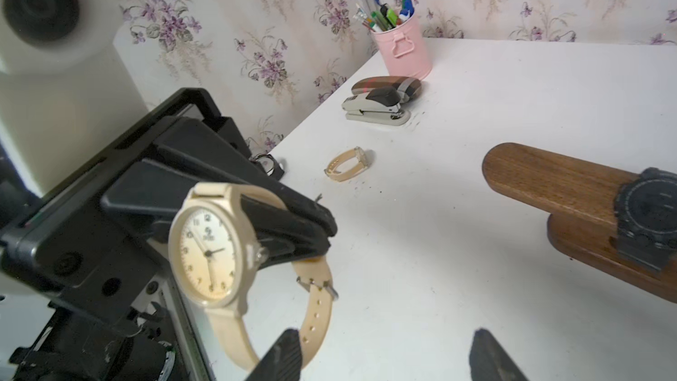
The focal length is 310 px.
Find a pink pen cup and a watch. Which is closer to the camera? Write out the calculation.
Pink pen cup: pixel (402, 49), depth ~ 58.5 cm
Watch: pixel (666, 214), depth ~ 21.1 cm
Comparison: 21.1 < 58.5
Closer to the camera: watch
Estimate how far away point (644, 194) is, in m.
0.221
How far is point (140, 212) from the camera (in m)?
0.111
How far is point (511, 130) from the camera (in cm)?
44.8
